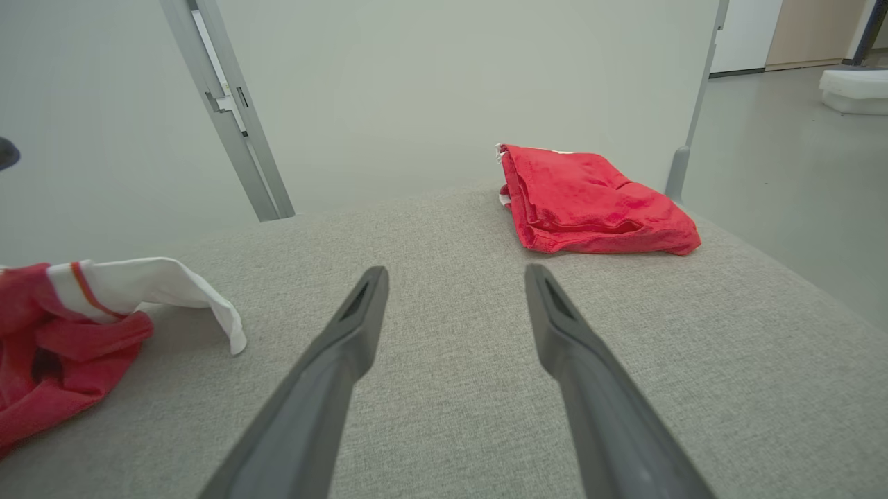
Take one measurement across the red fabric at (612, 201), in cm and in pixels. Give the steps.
True span ≈ 14.6 cm
Opposite edges: (510, 198), (674, 204)
Span in pixels = √((674 - 510)² + (204 - 198)²) = 164 px
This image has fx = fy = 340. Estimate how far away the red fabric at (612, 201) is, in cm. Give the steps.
Distance from the camera = focal length × true span / span in pixels = 340 × 14.6 / 164 = 30.3 cm
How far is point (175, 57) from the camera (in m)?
0.560
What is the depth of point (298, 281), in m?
0.302
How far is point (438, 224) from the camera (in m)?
0.368
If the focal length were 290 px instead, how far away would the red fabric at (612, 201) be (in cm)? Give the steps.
Distance from the camera = focal length × true span / span in pixels = 290 × 14.6 / 164 = 25.8 cm
